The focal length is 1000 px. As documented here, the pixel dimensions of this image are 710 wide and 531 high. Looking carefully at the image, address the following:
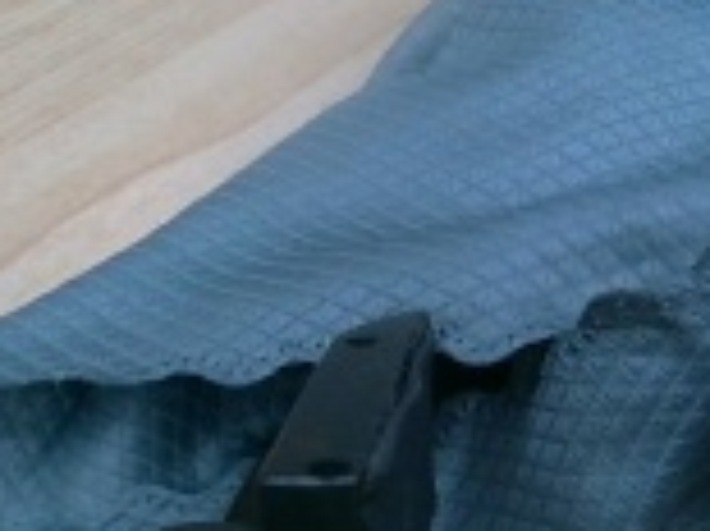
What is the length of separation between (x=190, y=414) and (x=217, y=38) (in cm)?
8.1

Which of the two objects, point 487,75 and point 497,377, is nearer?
point 497,377

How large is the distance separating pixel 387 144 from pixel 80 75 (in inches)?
2.77

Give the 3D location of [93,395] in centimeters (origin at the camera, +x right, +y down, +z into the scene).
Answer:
(-2.7, 1.4, 11.0)

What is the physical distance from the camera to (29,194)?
0.158 m

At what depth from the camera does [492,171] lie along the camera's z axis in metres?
0.110

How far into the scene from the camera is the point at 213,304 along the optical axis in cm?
10.6

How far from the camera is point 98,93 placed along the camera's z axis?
167 millimetres

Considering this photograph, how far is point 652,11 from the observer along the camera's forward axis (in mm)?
125

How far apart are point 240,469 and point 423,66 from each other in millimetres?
61

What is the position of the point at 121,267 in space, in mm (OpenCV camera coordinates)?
(-25, 0, 114)

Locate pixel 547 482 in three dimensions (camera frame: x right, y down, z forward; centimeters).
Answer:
(1.9, 2.1, 9.4)

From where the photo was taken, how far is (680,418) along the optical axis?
9.2 cm

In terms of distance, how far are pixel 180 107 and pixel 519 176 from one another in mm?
73

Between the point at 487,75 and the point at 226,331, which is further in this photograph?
the point at 487,75

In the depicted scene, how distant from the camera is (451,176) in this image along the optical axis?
111mm

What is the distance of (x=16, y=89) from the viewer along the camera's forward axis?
0.555 feet

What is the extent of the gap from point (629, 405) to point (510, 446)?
0.012 metres

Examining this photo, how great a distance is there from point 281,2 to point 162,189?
41 mm

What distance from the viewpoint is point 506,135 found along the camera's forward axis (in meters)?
0.113
